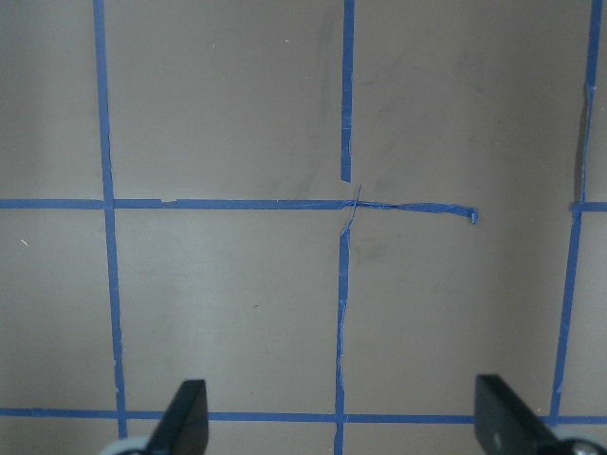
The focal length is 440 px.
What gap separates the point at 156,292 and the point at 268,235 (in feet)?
0.444

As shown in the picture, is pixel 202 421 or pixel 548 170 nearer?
pixel 202 421

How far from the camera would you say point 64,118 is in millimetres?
438

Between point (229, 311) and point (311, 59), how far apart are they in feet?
0.884

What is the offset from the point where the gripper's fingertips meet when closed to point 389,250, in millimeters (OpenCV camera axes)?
(75, -36, 293)

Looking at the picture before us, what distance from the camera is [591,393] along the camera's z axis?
476 millimetres

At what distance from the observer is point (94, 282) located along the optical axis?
1.526 ft

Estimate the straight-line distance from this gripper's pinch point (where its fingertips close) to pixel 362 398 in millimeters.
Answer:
349

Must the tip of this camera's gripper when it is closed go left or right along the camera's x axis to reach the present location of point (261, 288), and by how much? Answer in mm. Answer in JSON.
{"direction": "left", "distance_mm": 58}

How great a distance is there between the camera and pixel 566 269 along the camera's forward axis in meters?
0.454

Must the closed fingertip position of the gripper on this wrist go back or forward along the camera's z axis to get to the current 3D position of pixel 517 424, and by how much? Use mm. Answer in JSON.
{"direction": "back", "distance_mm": 44}

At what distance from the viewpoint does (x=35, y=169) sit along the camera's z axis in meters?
0.447

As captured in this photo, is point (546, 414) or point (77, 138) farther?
point (546, 414)

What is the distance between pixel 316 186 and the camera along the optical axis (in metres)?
0.444

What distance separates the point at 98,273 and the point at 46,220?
75mm

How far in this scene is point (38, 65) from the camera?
16.94 inches

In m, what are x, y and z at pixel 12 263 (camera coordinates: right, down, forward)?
(-0.309, 0.037, 0.464)

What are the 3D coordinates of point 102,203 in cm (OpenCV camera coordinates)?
(-20.7, -2.7, 45.1)

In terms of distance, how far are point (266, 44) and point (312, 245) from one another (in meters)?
0.202

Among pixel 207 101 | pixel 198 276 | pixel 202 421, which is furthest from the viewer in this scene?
pixel 198 276

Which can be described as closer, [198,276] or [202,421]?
[202,421]

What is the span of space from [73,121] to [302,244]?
0.259 metres

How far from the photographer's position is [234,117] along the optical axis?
435mm

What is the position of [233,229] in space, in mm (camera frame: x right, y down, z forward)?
(-73, 1, 453)

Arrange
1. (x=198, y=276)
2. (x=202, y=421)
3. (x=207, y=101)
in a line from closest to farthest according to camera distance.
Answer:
1. (x=202, y=421)
2. (x=207, y=101)
3. (x=198, y=276)

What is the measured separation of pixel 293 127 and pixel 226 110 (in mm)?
68

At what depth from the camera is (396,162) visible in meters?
0.439
